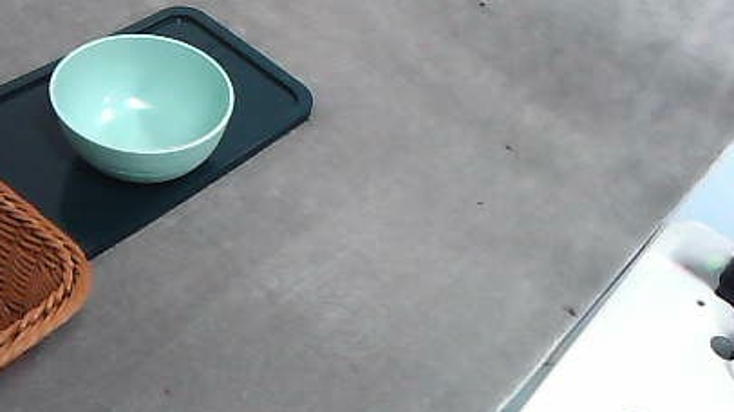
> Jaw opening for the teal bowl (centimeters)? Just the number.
11.8
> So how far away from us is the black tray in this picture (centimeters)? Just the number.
58.4
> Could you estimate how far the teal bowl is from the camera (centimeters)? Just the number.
60.7
